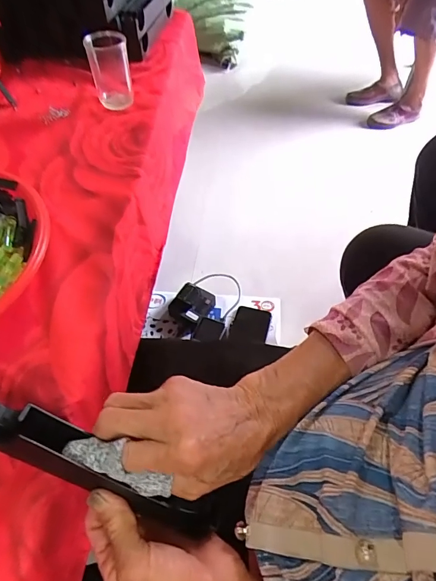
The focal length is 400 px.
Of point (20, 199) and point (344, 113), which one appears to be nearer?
point (20, 199)

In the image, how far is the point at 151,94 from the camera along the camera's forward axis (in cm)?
57.0

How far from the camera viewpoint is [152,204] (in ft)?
1.742

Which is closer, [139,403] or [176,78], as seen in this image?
[139,403]

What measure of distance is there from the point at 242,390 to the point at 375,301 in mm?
139

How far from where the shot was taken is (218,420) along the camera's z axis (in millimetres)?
274

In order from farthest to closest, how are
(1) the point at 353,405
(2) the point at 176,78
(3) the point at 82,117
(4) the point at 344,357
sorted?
(2) the point at 176,78
(3) the point at 82,117
(4) the point at 344,357
(1) the point at 353,405

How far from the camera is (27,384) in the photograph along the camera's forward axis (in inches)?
12.34

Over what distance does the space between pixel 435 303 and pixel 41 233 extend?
0.366m

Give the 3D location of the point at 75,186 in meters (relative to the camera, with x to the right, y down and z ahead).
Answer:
(-0.163, -0.119, 0.453)

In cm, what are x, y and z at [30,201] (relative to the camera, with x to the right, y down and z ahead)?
(-19.2, -9.2, 40.6)

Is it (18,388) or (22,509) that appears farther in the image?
(18,388)

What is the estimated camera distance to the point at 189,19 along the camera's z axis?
72.0cm

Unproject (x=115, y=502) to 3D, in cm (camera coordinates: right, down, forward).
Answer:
(-7.0, 14.5, 27.1)

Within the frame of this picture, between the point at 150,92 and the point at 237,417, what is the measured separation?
19.22 inches

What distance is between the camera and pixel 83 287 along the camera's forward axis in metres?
0.369

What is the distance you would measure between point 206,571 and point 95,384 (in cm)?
15.8

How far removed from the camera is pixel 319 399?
305 millimetres

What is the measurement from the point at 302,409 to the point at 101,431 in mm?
147

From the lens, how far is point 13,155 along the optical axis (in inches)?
18.96

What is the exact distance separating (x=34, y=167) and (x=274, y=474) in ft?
1.394

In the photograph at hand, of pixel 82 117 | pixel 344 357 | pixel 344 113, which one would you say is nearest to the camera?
pixel 344 357

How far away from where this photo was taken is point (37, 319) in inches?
13.54
